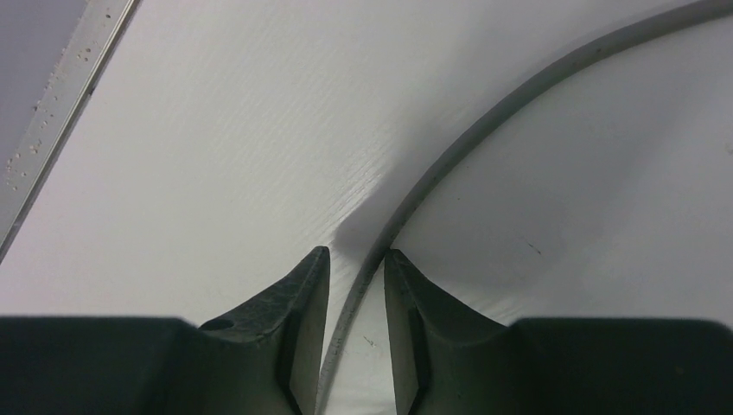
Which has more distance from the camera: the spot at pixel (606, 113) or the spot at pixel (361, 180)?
the spot at pixel (361, 180)
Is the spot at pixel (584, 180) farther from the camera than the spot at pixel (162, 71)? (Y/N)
N
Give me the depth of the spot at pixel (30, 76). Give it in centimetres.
18.2 cm
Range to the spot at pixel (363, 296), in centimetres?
15.7 cm
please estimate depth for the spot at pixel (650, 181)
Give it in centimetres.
11.5 cm
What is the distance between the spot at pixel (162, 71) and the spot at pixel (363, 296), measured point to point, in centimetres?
12.8 cm
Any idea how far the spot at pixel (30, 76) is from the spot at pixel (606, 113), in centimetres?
25.0 cm
